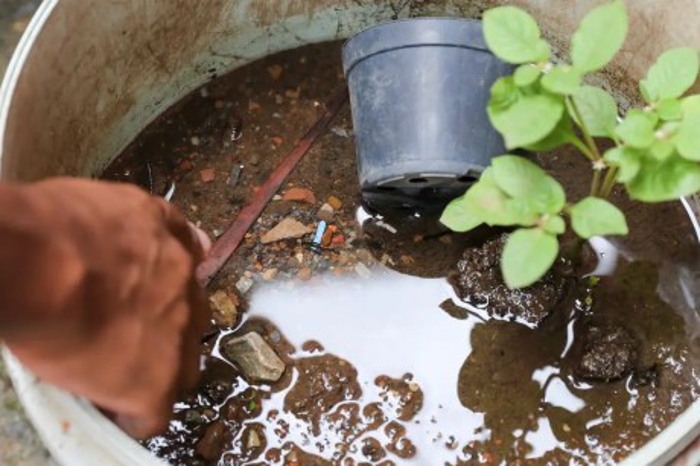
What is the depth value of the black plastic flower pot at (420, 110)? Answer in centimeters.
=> 76.8
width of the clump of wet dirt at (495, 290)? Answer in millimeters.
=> 62
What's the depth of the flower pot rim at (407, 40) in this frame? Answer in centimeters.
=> 76.8
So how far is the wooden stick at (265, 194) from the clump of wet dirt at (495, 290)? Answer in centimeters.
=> 15.2
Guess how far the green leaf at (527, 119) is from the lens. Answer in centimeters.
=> 66.1
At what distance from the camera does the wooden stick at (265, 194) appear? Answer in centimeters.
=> 82.5
